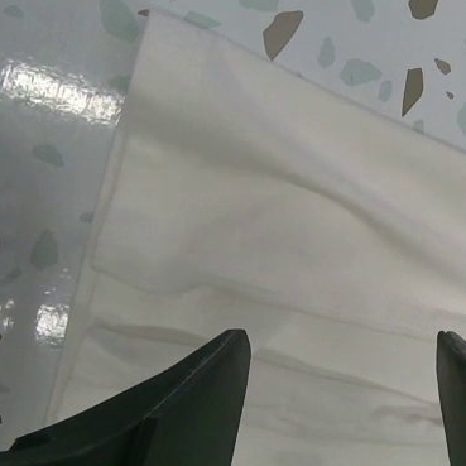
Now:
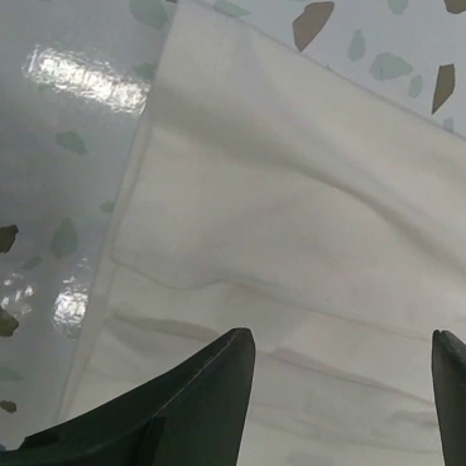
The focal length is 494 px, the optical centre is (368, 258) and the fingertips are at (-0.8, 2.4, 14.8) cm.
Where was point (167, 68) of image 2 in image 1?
[140, 80]
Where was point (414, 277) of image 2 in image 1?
[392, 274]
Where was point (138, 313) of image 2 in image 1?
[120, 321]
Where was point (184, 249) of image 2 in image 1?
[164, 255]
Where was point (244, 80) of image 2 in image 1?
[217, 89]
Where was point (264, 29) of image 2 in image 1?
[235, 39]
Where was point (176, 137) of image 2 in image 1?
[152, 146]
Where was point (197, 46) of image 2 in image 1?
[170, 57]
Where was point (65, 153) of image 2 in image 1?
[42, 166]
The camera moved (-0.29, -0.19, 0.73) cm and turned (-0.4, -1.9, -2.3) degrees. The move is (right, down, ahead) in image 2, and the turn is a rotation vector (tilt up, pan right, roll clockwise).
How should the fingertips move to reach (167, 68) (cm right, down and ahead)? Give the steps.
In image 1: (140, 80)
Lens distortion: small
Without the rotation = (140, 80) rotated by (0.4, 1.9, 2.3) degrees = (166, 70)
Parallax in y = 70 - 68 = 2 px, too small to triangulate
Depth by eye ≈ 18.4 cm
Right of the camera = (x - centre x) * depth / focal length = (167 - 368) * 18.4 / 494 = -7.5 cm
Down from the camera = (y - centre y) * depth / focal length = (68 - 258) * 18.4 / 494 = -7.1 cm
Offset = (right, down, depth) - fingertips = (-7.5, -7.1, 18.4) - (-0.8, 2.4, 14.8) = (-6.7, -9.5, 3.6) cm
Is that point where the fingertips would close? no
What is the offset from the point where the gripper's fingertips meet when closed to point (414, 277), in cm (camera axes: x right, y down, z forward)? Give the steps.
In image 1: (392, 274)
Lens distortion: small
Without the rotation = (392, 274) rotated by (0.4, 1.9, 2.3) degrees = (408, 272)
Parallax in x = 408 - 414 = -6 px, too small to triangulate
Depth by eye ≈ 26.7 cm
Right of the camera = (x - centre x) * depth / focal length = (414 - 368) * 26.7 / 494 = 2.5 cm
Down from the camera = (y - centre y) * depth / focal length = (277 - 258) * 26.7 / 494 = 1.0 cm
Offset = (right, down, depth) - fingertips = (2.5, 1.0, 26.7) - (-0.8, 2.4, 14.8) = (3.3, -1.4, 11.9) cm
Is that point where the fingertips would close? no
